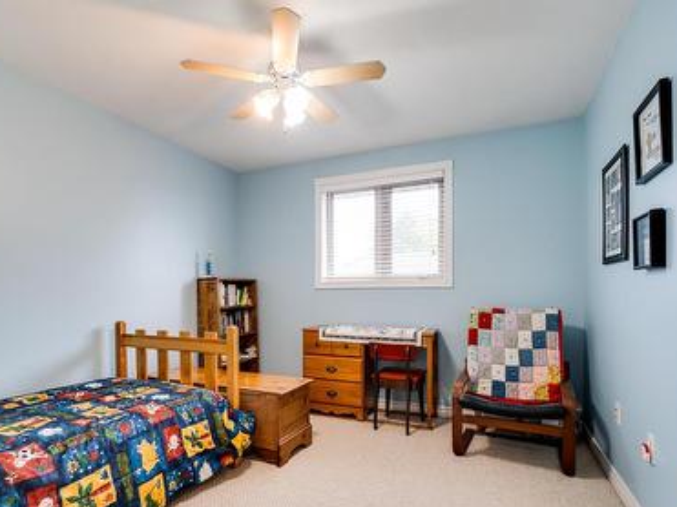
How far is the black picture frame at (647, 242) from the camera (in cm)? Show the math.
Opposite edges: (651, 209), (651, 269)
Real size ≈ 24.6 cm
Size in pixels = 269 - 209 = 60 px
Focal length ≈ 410 px
Depth = focal length · real size / size in pixels = 410 · 24.6 / 60 = 168.1 cm
